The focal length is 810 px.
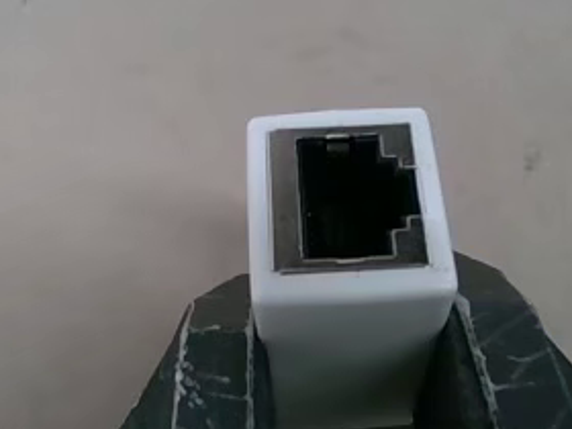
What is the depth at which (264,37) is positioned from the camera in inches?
5.35

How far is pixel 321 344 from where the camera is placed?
7.9 cm

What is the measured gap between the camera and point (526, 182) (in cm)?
11.9

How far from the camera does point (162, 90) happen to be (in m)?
0.130

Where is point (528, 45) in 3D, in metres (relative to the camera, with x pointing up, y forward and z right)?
(0.027, 0.133, 0.039)

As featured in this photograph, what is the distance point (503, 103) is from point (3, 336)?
0.082 metres

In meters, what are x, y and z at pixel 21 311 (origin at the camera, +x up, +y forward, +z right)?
(-0.013, 0.108, -0.036)

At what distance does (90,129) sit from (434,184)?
0.213 ft

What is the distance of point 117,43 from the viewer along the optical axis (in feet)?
0.443

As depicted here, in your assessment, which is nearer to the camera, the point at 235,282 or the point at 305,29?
the point at 235,282

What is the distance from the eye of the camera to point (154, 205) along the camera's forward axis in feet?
0.386

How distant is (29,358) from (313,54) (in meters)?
0.066

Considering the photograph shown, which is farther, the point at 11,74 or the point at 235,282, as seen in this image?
the point at 11,74

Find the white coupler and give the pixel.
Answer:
(344, 256)

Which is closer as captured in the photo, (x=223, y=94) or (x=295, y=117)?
(x=295, y=117)

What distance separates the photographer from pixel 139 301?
0.355 feet

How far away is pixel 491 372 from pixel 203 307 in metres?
0.028

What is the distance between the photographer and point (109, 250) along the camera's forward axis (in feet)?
0.372
